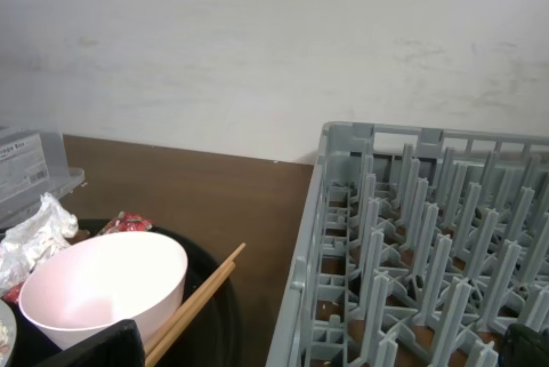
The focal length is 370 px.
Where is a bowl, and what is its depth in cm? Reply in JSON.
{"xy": [104, 285], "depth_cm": 33.4}
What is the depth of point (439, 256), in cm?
29.8
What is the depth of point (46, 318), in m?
0.275
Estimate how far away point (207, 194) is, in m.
0.532
